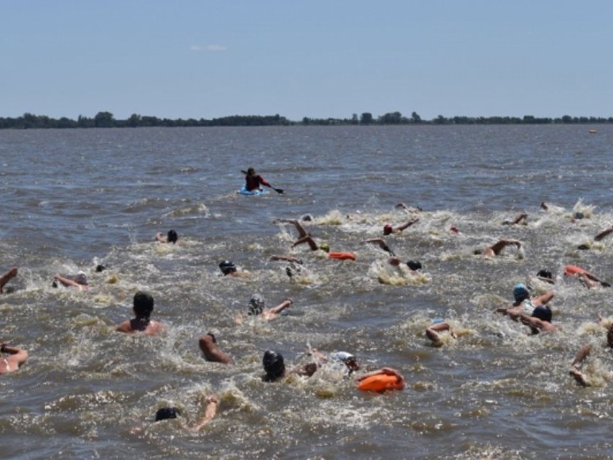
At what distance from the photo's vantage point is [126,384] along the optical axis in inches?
489

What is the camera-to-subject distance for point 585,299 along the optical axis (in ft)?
57.5

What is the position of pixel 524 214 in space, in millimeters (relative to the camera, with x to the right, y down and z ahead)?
(6430, -445, 28437)

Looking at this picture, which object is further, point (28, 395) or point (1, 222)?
point (1, 222)

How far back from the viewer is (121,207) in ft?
115

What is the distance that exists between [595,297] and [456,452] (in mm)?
8606

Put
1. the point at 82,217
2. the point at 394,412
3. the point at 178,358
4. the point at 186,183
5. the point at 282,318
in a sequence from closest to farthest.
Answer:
the point at 394,412
the point at 178,358
the point at 282,318
the point at 82,217
the point at 186,183

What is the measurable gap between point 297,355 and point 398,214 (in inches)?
686

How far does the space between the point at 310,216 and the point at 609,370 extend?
1738 cm

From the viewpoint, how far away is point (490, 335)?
14892 millimetres

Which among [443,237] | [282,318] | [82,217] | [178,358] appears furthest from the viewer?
[82,217]

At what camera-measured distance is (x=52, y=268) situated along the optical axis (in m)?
21.5

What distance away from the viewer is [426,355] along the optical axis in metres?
13.9

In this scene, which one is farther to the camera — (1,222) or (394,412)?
(1,222)

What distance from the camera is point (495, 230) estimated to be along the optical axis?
27536 mm

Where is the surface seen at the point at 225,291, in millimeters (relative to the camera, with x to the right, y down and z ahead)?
(-1580, 1202, 18742)

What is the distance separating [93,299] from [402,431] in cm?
843

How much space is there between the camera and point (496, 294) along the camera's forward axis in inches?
714

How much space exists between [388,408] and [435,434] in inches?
37.7

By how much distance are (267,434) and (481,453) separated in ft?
7.62

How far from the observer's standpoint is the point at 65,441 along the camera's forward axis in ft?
34.2

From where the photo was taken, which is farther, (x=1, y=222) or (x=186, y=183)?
(x=186, y=183)

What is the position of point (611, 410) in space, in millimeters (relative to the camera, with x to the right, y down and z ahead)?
(3564, 2104, 11248)
